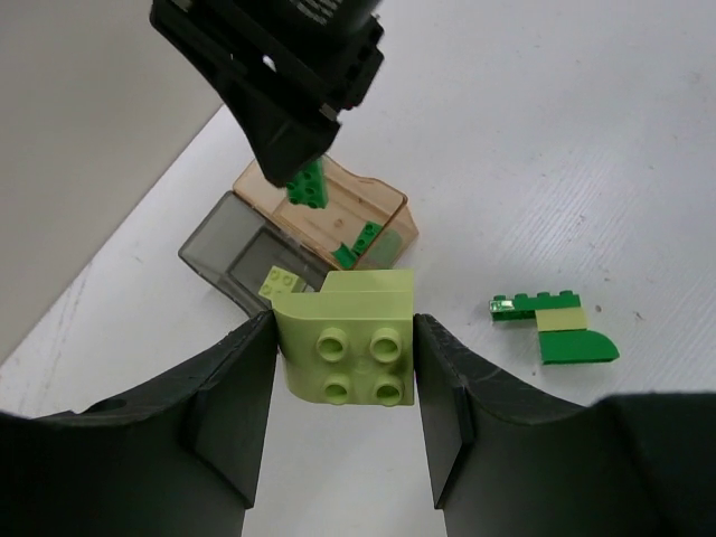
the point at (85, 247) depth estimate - 52.8 cm
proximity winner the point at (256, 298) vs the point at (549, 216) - the point at (549, 216)
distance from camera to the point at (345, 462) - 35.8 cm
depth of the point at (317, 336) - 13.2 cm
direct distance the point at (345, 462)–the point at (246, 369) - 27.6 cm
